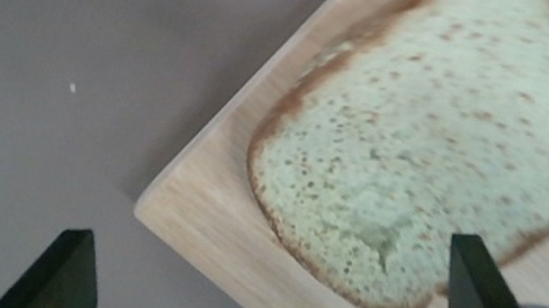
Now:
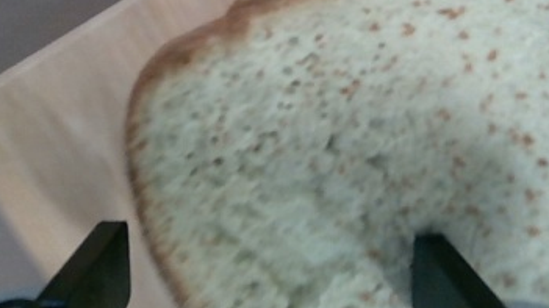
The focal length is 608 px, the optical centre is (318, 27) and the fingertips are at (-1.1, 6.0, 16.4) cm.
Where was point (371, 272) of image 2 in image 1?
[422, 221]
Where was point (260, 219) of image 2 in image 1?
[346, 210]
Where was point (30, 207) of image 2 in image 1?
[203, 253]
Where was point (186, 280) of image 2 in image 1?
[314, 259]
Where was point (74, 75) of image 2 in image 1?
[207, 165]
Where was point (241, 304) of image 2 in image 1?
[351, 263]
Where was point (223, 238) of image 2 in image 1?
[328, 228]
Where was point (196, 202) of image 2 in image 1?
[305, 212]
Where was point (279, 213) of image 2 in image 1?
[356, 203]
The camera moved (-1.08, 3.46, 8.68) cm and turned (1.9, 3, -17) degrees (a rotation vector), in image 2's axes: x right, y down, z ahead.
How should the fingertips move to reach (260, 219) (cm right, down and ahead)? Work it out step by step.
In image 1: (346, 210)
Lens distortion: small
With the camera's turn undone = (346, 210) rotated by (-1.9, -3, 17) degrees = (256, 228)
Parallax in y = 228 − 219 = 9 px, too small to triangulate
Depth by eye ≈ 14.5 cm
Right of the camera = (x − centre x) × depth ÷ focal length = (260 − 318) × 14.5 ÷ 608 = -1.4 cm
Down from the camera = (y − centre y) × depth ÷ focal length = (219 − 27) × 14.5 ÷ 608 = 4.6 cm
Offset = (right, down, depth) − fingertips = (-1.4, 4.6, 14.5) − (-1.1, 6.0, 16.4) = (-0.3, -1.4, -1.9) cm
Between the fingers? maybe
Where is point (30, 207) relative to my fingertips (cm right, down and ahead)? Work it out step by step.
In image 1: (203, 253)
Lens distortion: small
With the camera's turn undone = (203, 253) rotated by (-1.9, -3, 17) degrees = (102, 230)
Parallax in x = 102 − 30 = 72 px
Pixels from centre = 102 − 318 = -216 px
Depth = (focal length × move right − pixels from centre × move ahead) ÷ parallax = (608 × (-1.08) − (-216) × 8.68) ÷ 72 = (-656.64 − (-1874.88)) ÷ 72 = 1218.24 ÷ 72 = 16.9 cm
Right of the camera = (x − centre x) × depth ÷ focal length = (30 − 318) × 16.9 ÷ 608 = -8.0 cm
Down from the camera = (y − centre y) × depth ÷ focal length = (207 − 27) × 16.9 ÷ 608 = 5.0 cm
Offset = (right, down, depth) − fingertips = (-8.0, 5.0, 16.9) − (-1.1, 6.0, 16.4) = (-6.9, -1.0, 0.5) cm
Between the fingers? no
